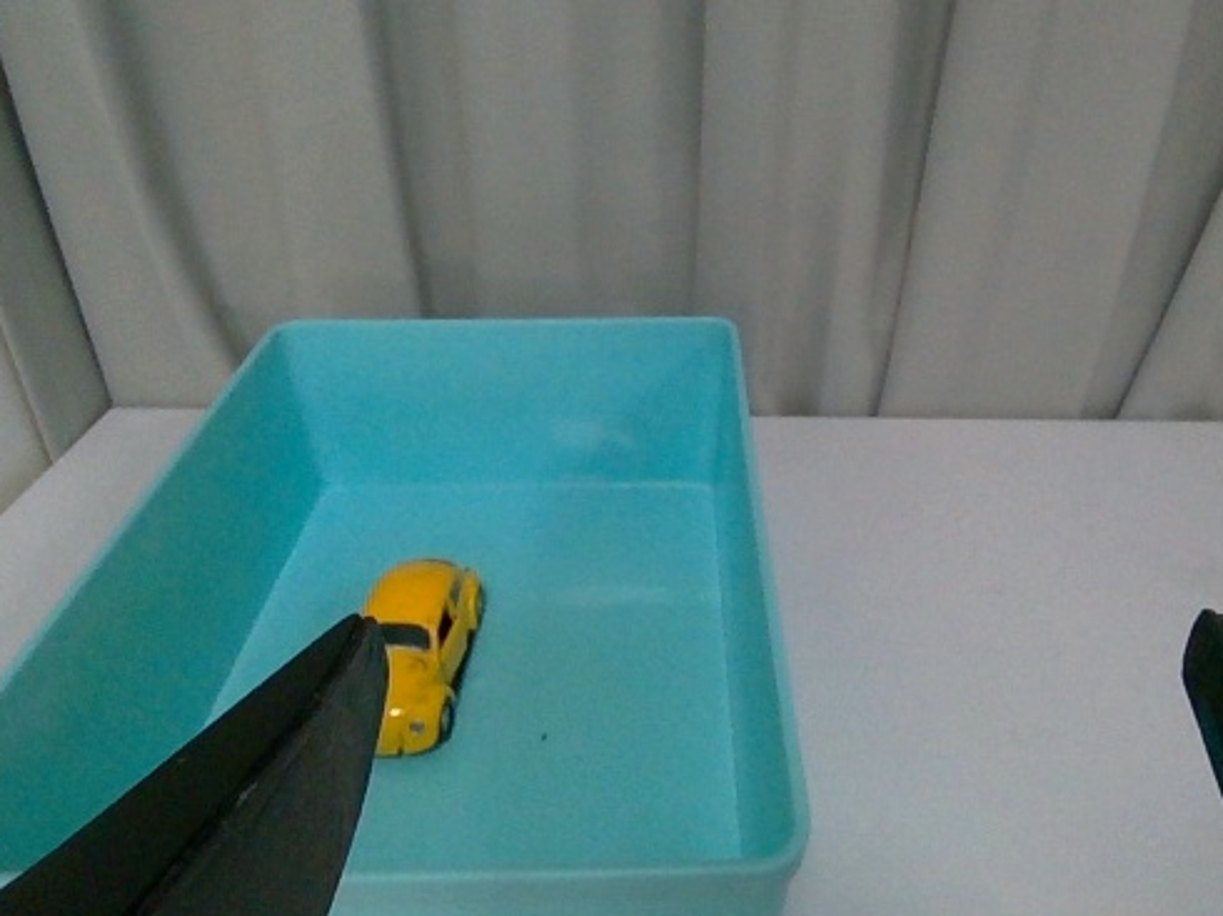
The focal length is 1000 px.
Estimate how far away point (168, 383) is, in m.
0.573
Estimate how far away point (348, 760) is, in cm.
9.1
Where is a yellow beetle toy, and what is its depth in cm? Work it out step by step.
Position in the image: (425, 652)
Endpoints: (423, 560), (423, 752)
Size in the image = 752 - 560 = 192 px
Real size ≈ 7.7 cm
Distance = focal length * real size / size in the image = 1000 * 7.7 / 192 = 40.1 cm
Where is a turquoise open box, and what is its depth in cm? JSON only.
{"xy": [769, 627], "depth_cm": 29.9}
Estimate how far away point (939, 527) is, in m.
0.541
